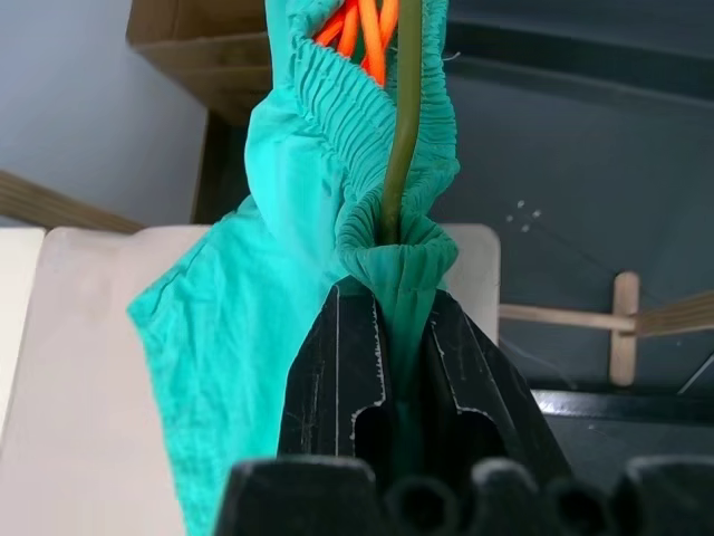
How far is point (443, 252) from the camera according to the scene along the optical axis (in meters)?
0.07

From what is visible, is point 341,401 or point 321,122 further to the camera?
point 321,122

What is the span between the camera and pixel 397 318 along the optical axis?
0.07 metres

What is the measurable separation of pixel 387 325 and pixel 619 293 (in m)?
0.99

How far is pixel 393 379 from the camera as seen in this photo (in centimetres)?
7.1

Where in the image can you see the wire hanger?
(401, 111)

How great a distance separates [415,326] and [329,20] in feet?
0.36

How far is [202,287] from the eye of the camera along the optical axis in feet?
1.07

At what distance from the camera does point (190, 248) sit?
14.59 inches

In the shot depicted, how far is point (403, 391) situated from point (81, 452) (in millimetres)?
378

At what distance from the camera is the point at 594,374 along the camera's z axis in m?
0.88

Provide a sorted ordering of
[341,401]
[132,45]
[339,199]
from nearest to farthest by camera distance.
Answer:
[341,401]
[339,199]
[132,45]

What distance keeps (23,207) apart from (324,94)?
0.53 metres

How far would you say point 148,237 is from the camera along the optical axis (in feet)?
1.33

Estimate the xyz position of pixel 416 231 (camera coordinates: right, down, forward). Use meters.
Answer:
(0.012, -0.007, 0.083)

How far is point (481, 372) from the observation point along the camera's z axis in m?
0.07

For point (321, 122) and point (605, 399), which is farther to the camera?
point (605, 399)

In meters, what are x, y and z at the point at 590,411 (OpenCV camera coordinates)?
(0.463, 0.280, 0.854)
